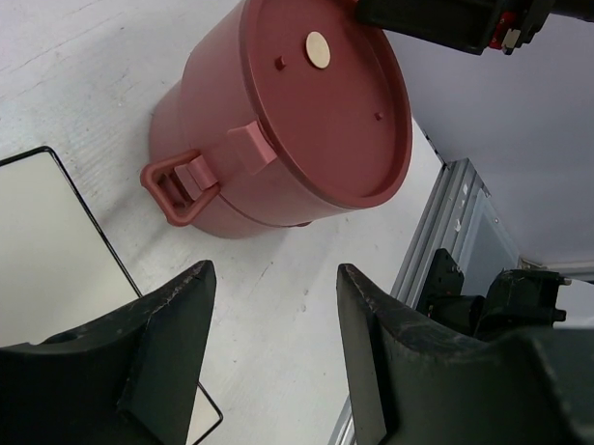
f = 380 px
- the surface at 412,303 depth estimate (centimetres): 47.5
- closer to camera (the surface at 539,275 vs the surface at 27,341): surface at 27,341
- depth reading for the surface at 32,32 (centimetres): 24.6
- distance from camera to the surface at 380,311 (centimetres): 9.4
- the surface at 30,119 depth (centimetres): 23.7
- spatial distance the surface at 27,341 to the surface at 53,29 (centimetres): 20.6
